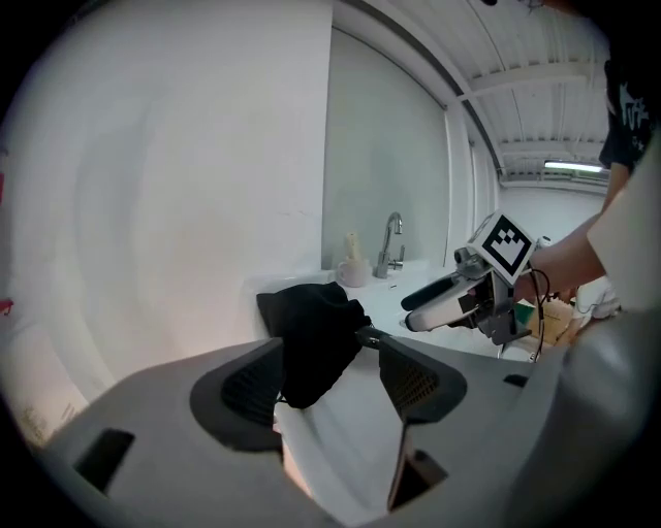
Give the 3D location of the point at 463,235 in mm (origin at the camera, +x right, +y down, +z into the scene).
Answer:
(1391, -290, 1348)

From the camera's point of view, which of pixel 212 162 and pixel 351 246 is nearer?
pixel 212 162

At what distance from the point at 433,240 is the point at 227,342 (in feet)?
5.198

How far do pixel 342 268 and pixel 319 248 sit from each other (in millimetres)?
104

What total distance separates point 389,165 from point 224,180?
2.877 ft

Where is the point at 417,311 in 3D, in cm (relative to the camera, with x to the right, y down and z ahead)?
(10.7, 6.1, 17.4)

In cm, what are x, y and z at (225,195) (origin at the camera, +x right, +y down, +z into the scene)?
(-28.5, -18.4, 35.6)

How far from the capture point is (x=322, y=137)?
451 mm

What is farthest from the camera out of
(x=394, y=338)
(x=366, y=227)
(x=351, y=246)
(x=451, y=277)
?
(x=366, y=227)

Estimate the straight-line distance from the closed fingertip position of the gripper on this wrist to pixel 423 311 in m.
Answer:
0.120

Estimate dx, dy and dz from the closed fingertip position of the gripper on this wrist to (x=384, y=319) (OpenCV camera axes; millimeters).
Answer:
(188, 153, 427)

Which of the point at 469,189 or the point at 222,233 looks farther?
the point at 469,189

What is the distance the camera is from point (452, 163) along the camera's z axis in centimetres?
128.9

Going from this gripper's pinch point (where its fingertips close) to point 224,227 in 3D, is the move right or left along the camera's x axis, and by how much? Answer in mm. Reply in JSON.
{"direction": "left", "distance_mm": 298}

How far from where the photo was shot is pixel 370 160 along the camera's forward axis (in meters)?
0.734

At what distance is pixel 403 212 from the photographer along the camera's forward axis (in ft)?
3.115

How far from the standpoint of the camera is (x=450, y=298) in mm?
154

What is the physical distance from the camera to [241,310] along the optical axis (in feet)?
1.396

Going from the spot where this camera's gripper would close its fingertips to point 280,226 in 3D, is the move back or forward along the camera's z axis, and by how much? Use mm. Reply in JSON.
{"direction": "forward", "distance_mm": 337}

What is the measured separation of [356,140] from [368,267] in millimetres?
658

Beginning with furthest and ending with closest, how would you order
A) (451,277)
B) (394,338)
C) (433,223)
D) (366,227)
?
(433,223) → (366,227) → (451,277) → (394,338)

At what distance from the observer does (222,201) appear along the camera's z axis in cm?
35.6

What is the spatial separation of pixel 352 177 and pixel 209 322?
0.816 meters

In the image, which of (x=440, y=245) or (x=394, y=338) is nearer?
(x=394, y=338)

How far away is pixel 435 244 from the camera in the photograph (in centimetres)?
130.0

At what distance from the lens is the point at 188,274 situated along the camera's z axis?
34.0cm

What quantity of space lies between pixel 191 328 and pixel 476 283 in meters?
0.652
